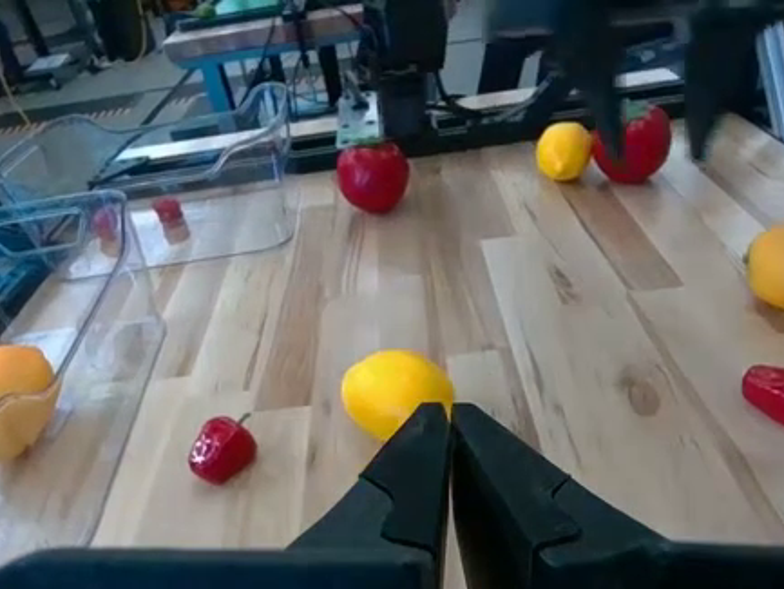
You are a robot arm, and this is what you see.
Question: Filling the blank in 'the lemon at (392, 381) is to the ___ of the red toy fruit at (223, 452)', which word makes it true, right or left?
Answer: Right

Question: Cropping steadily from the left border, which object starts losing pixels first: the lemon or the red toy fruit at (223, 452)?
Answer: The red toy fruit

